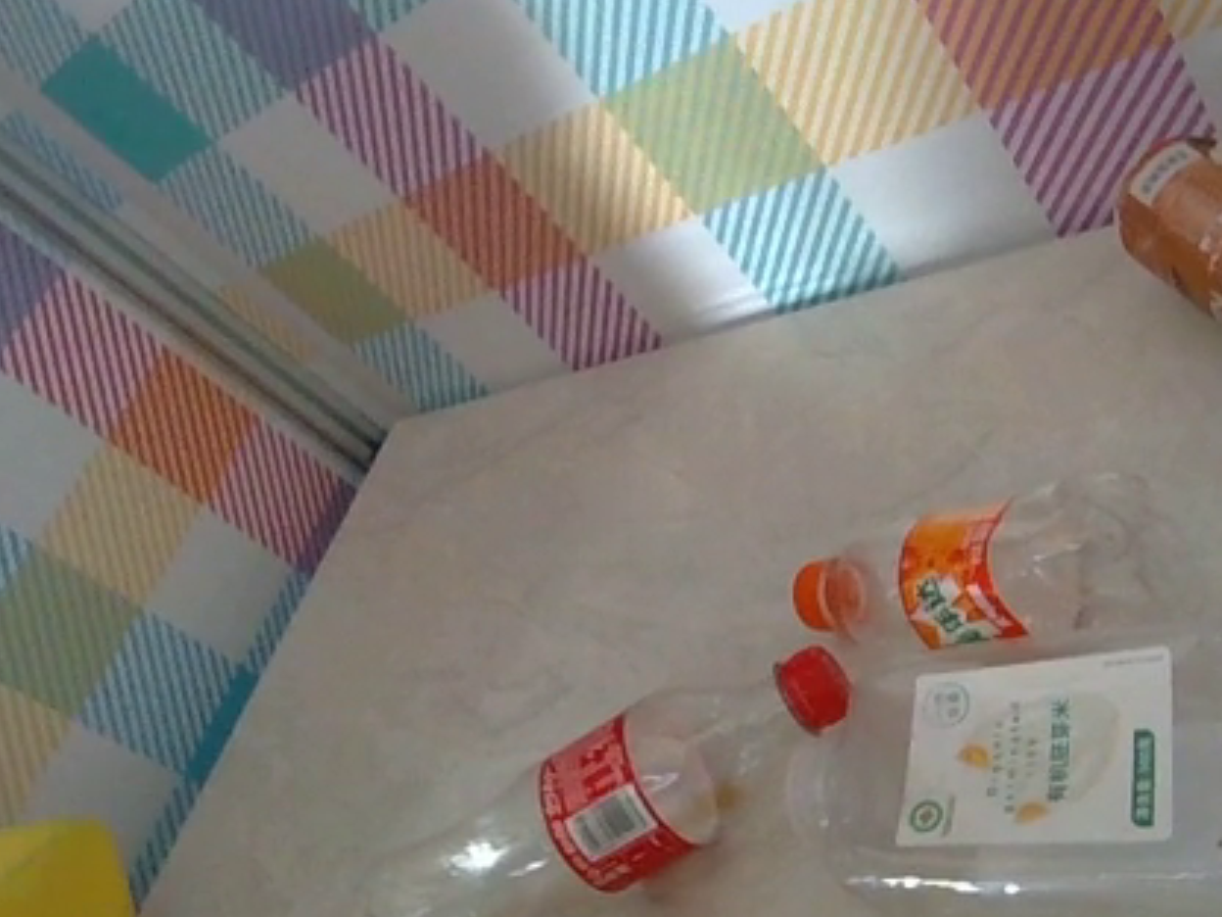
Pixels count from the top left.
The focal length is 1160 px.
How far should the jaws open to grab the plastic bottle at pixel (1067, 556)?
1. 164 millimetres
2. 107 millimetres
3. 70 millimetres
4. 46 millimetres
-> 4. 46 millimetres
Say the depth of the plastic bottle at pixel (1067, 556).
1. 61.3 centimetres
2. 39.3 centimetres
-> 2. 39.3 centimetres
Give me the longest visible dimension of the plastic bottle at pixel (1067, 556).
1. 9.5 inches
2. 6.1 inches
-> 2. 6.1 inches
